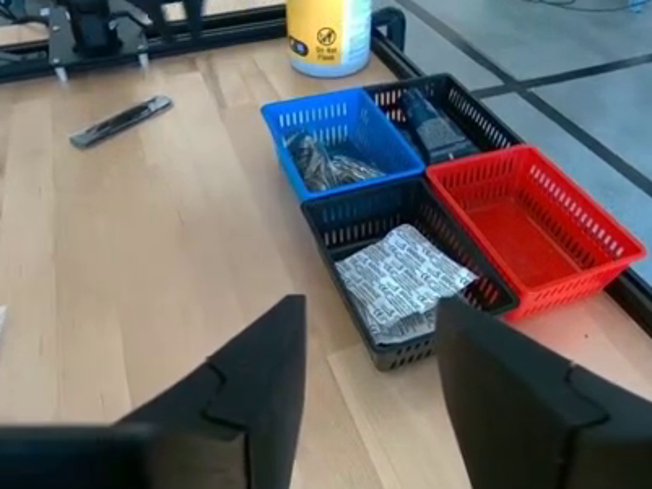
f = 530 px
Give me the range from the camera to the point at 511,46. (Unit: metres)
2.572
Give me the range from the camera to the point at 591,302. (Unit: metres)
0.427
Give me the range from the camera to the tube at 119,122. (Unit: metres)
0.607
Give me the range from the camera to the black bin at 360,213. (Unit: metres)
0.459
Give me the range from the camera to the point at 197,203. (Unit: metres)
0.513
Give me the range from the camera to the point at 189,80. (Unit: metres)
0.682
